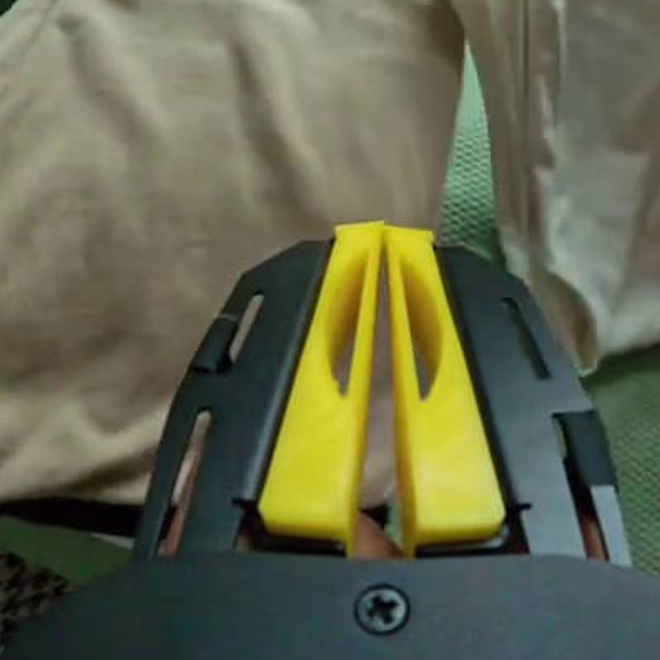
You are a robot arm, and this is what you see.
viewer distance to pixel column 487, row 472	7.1 centimeters
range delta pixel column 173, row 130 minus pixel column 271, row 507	11.9 centimeters
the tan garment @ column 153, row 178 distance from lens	18.6 centimeters
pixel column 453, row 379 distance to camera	8.4 centimeters
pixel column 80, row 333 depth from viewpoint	18.2 centimeters
